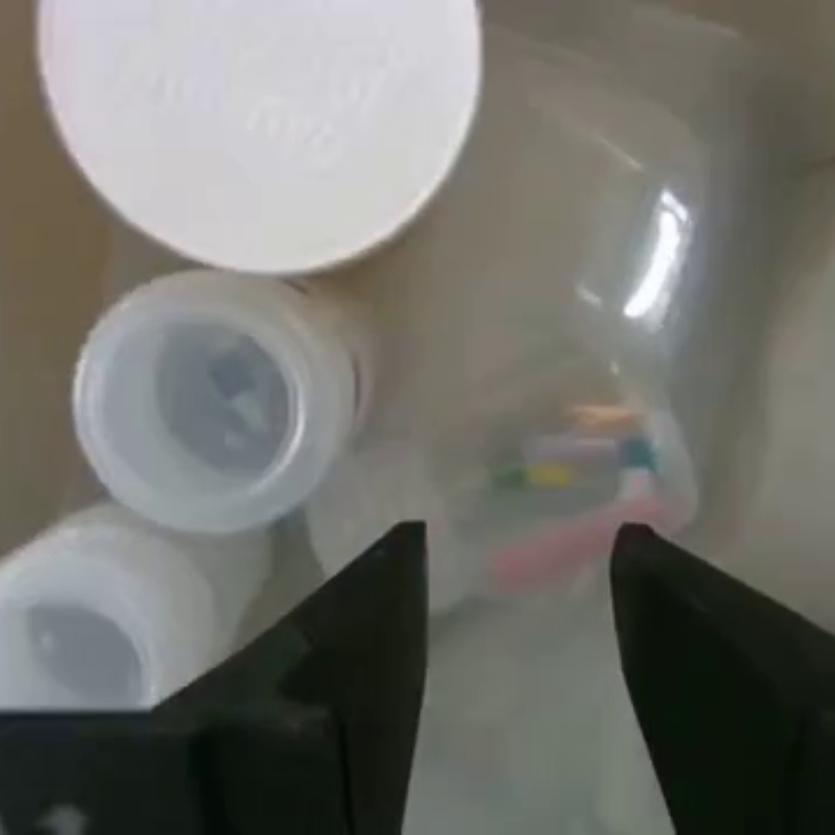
Which way, left or right, should the robot turn its wrist to bring the larger white cap at x=258, y=117 to the middle of the picture?
A. left
B. right
A
If someone denied that the bottle at x=553, y=441 is farther from the camera than the larger white cap at x=258, y=117, would they be right or wrong?
A. wrong
B. right
A
If you push the bottle at x=553, y=441 toward the centre of the photo, on which side of it are you, left or right?
A. right
B. left
A
Would tapping the larger white cap at x=258, y=117 from the right move it closer to the middle of the image?
A. no
B. yes
A
